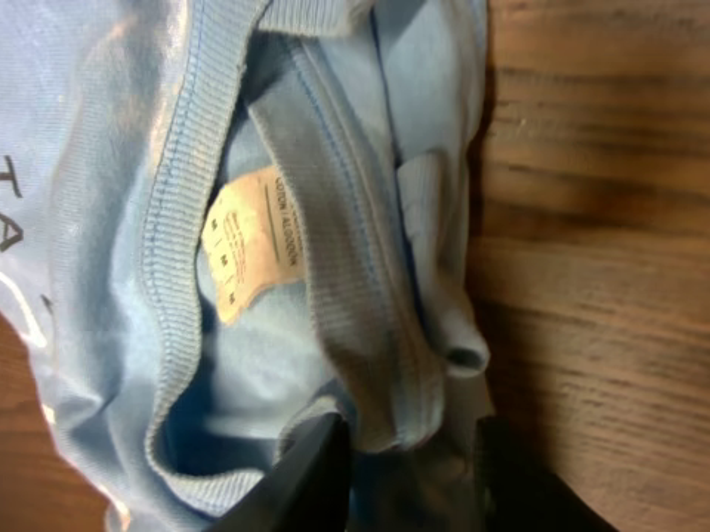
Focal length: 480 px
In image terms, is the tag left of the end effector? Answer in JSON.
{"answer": true}
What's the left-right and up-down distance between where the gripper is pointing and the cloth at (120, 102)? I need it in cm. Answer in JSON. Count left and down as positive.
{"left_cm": 7.5, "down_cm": -5.8}
